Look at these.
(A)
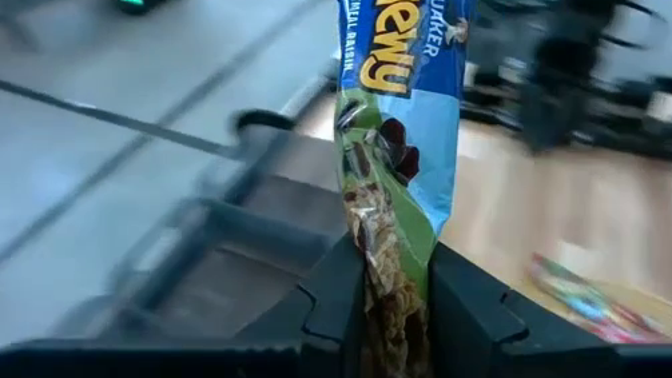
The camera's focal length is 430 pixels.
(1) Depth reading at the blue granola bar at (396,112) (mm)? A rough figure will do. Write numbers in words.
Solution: Ninety-three millimetres
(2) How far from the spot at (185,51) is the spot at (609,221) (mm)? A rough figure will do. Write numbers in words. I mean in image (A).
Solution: Two thousand seven hundred eighty-eight millimetres
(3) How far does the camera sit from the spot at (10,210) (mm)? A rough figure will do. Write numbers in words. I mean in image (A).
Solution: One thousand eight hundred fifty-one millimetres
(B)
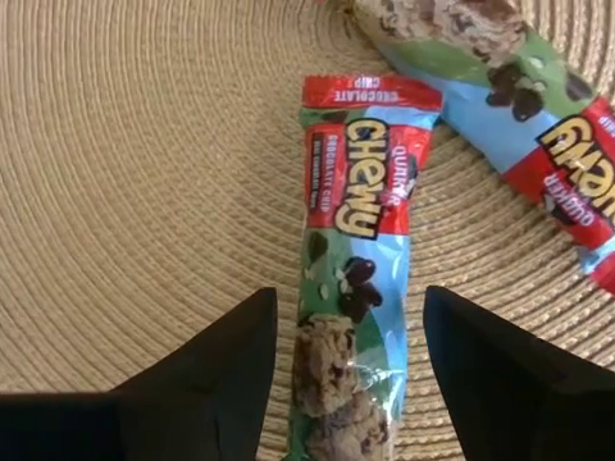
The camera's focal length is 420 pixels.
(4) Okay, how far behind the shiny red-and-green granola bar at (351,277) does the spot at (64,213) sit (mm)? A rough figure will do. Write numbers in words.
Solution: Thirty-six millimetres
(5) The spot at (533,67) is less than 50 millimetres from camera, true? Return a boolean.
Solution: False
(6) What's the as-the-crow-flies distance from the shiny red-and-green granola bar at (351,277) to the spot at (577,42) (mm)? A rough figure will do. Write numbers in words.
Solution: One hundred eight millimetres
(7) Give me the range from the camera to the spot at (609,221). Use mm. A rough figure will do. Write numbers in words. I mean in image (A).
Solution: Five hundred thirty-six millimetres
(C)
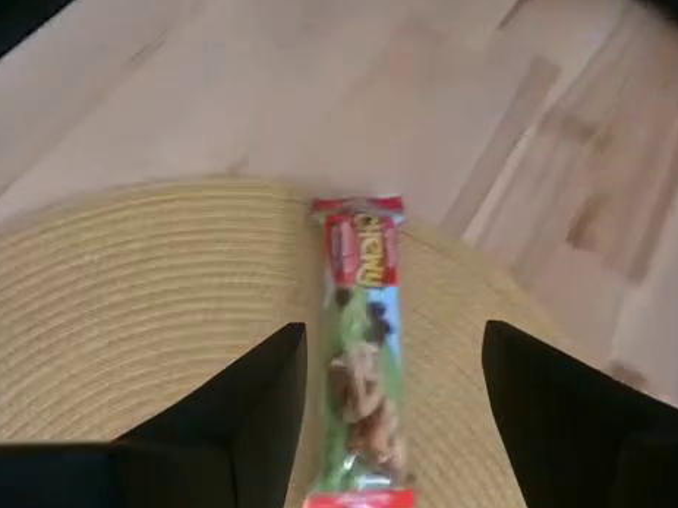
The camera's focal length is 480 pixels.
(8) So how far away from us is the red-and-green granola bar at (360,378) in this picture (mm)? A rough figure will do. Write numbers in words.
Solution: One hundred eighty-five millimetres
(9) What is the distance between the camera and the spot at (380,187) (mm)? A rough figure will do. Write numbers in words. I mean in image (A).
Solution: Ninety millimetres
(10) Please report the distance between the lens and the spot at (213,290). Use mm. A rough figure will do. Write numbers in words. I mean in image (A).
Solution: Five hundred six millimetres
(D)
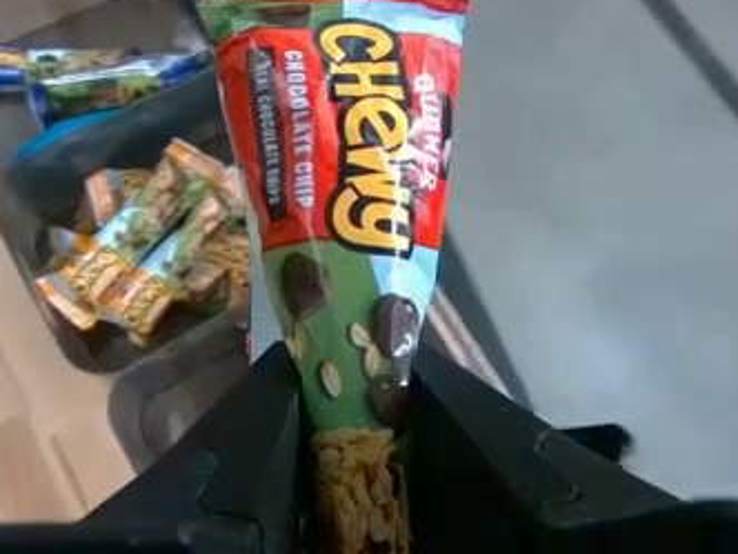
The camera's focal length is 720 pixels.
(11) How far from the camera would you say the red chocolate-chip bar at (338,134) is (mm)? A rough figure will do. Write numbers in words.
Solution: Ninety-four millimetres
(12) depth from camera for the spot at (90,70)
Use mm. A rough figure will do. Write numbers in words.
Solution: Four hundred sixty-three millimetres
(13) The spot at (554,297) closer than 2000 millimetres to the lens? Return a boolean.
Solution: True
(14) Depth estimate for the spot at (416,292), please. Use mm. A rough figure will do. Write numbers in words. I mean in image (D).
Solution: Ninety-two millimetres
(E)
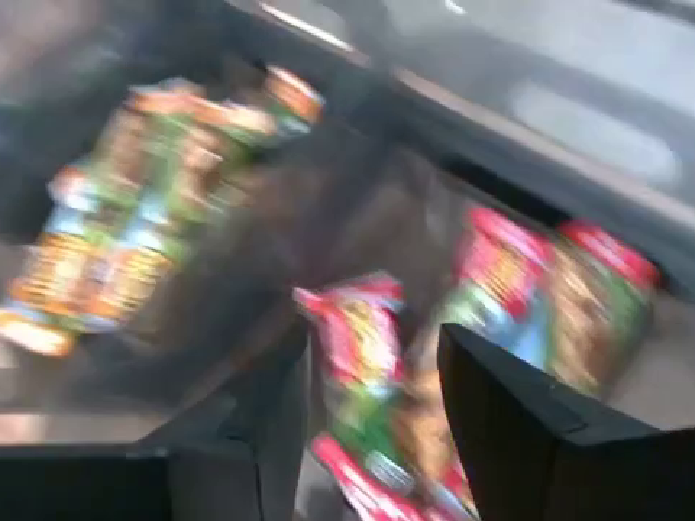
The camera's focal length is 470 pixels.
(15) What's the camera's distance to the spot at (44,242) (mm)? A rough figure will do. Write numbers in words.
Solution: Two hundred four millimetres
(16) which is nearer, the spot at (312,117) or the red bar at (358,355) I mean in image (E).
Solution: The red bar at (358,355)
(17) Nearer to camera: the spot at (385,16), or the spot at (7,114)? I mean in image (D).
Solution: The spot at (385,16)
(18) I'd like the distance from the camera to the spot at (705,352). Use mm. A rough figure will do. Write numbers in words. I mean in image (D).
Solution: One thousand five hundred eighty-nine millimetres
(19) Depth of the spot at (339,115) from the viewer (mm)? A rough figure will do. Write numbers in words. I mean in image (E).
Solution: Two hundred forty-eight millimetres
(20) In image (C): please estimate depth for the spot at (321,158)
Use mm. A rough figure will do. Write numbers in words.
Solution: Two hundred thirty-three millimetres
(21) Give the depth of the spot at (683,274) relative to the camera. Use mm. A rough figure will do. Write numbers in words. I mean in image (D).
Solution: One thousand six hundred thirty-one millimetres
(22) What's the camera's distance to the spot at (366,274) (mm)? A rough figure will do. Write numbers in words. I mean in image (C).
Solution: One hundred ninety-six millimetres
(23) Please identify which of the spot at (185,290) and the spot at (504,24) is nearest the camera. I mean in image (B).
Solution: The spot at (504,24)
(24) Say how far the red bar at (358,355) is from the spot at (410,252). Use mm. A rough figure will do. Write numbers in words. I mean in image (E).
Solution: Sixty millimetres
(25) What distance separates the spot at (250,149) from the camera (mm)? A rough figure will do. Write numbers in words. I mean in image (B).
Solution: One hundred forty-three millimetres
